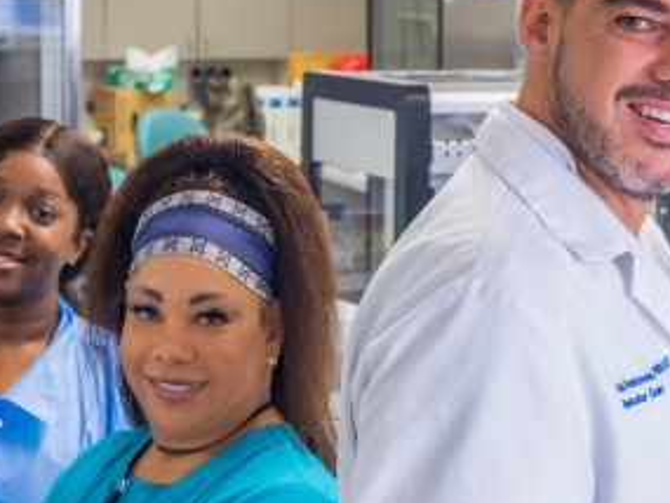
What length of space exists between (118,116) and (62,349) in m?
6.30

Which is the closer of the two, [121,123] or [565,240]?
[565,240]

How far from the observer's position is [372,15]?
18.4ft

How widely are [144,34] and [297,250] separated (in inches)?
305

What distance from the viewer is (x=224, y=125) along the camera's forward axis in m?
8.19

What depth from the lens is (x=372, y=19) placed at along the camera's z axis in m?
5.61

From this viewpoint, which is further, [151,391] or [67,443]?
[67,443]

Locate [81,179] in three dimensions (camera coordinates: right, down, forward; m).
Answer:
(-0.35, -0.10, 2.07)

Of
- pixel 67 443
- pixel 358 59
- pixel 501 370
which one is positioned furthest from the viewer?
pixel 358 59

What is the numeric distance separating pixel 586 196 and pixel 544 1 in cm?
19

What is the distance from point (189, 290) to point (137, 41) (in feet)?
25.5

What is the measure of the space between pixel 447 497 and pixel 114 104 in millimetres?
7606

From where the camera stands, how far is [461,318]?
100 cm

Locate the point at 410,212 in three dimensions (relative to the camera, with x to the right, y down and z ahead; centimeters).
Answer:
(12, -6, 233)

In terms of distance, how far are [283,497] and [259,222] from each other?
0.90 ft

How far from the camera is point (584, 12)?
1183mm

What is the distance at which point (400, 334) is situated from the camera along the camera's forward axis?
1.02 metres

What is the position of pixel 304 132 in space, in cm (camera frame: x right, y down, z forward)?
(-6, -23, 285)

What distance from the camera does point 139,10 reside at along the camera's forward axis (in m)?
8.92

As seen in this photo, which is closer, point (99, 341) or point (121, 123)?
point (99, 341)

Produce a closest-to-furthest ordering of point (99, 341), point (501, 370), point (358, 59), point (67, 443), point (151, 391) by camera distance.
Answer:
point (501, 370), point (151, 391), point (99, 341), point (67, 443), point (358, 59)

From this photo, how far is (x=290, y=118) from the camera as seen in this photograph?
22.6 feet

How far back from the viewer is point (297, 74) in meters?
8.61
